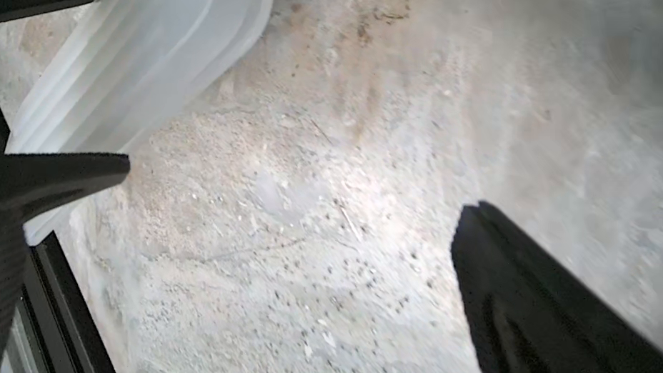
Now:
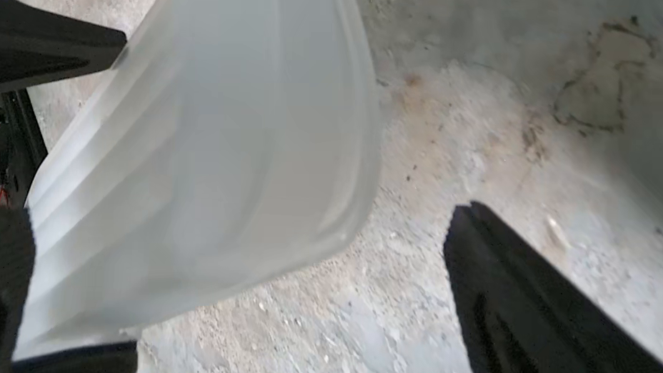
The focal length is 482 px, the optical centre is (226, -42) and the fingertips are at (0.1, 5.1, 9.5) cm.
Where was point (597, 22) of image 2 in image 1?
out of view
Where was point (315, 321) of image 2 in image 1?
[232, 193]
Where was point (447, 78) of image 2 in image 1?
[316, 2]
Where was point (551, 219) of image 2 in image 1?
[372, 80]
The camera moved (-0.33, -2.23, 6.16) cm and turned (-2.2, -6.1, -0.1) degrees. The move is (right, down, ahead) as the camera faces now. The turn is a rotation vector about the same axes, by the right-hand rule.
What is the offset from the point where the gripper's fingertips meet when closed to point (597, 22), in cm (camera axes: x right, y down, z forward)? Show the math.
Match in image 1: out of view, so can't triangulate
Depth ≈ 11.2 cm
Right of the camera = (x − centre x) × depth ÷ focal length = (597 − 226) × 11.2 ÷ 482 = 8.6 cm
Down from the camera = (y − centre y) × depth ÷ focal length = (22 − (-42)) × 11.2 ÷ 482 = 1.5 cm
Offset = (right, down, depth) − fingertips = (8.6, 1.5, 11.2) − (0.1, 5.1, 9.5) = (8.5, -3.6, 1.7) cm
Between the fingers? no
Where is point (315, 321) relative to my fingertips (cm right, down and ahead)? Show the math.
Match in image 1: (232, 193)
Lens distortion: small
Corrected for the turn = (232, 193) rotated by (2.2, 6.1, 0.1) degrees = (283, 172)
Shift in y = 172 − 321 = -149 px
Pixels from centre = 172 − (-42) = 214 px
Depth = (focal length × move down − pixels from centre × move ahead) ÷ shift = (482 × (-2.23) − 214 × 6.16) ÷ (-149) = (-1074.86 − 1318.24) ÷ (-149) = -2393.1 ÷ (-149) = 16.1 cm
Right of the camera ≈ 2.9 cm
Down from the camera ≈ 11.4 cm
Offset = (right, down, depth) − fingertips = (2.9, 11.4, 16.1) − (0.1, 5.1, 9.5) = (2.8, 6.3, 6.6) cm
Between the fingers? no
